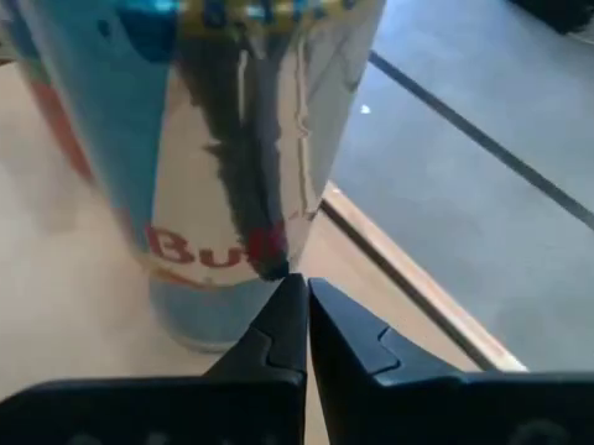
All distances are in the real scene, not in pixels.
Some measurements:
Operator: Next, the distance between point (452, 323) and point (458, 207). Answer in a sentence.
Robot: Point (458, 207) lies at a distance from point (452, 323) of about 1.257 metres.
Operator: Distance of point (574, 207) relative to point (421, 297)? Answer in a sentence.
Robot: Measured point to point, point (421, 297) and point (574, 207) are 1.540 metres apart.
Operator: Between point (452, 323) and point (458, 207), which is at greater depth? Answer in a sentence.
Robot: Checking point (452, 323) against point (458, 207), the farther from the camera turns out to be point (458, 207).
